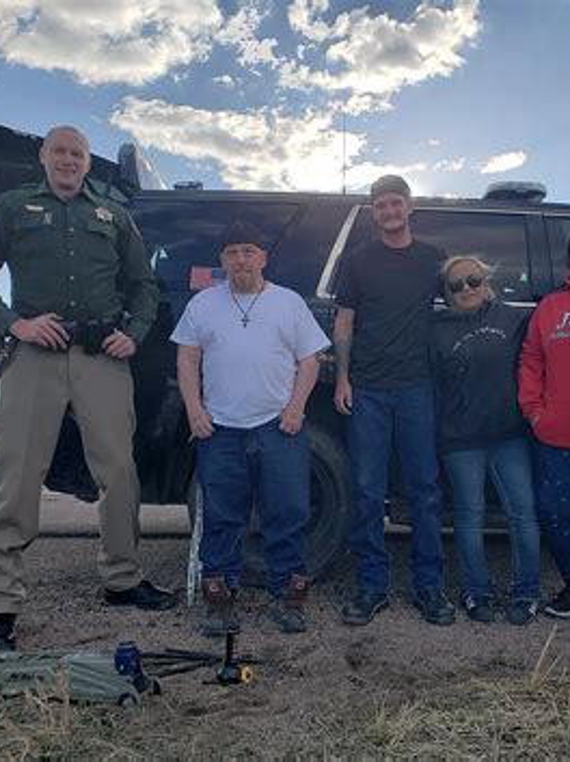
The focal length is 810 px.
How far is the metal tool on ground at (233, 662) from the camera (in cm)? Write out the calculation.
Opposite edges: (236, 631), (223, 685)
Real size ≈ 19.5 cm
Size in the image = √((236 − 223)² + (685 − 631)²) = 56 px
Distance from the camera = focal length × real size ÷ size in the image = 810 × 19.5 ÷ 56 = 282.1 cm
